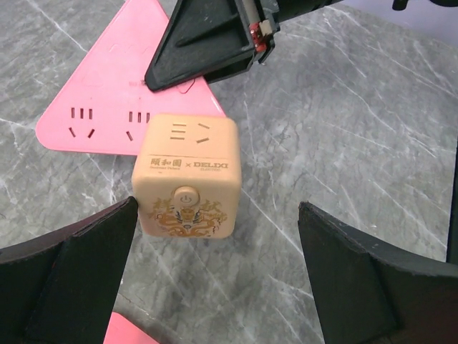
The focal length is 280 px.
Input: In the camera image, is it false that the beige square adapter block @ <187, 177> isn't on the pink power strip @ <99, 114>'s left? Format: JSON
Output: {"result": "no"}
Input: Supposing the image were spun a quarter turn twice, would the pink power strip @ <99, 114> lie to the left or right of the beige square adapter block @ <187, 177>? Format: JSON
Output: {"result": "right"}
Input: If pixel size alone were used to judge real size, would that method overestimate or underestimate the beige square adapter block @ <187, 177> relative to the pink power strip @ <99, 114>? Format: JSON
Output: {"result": "overestimate"}
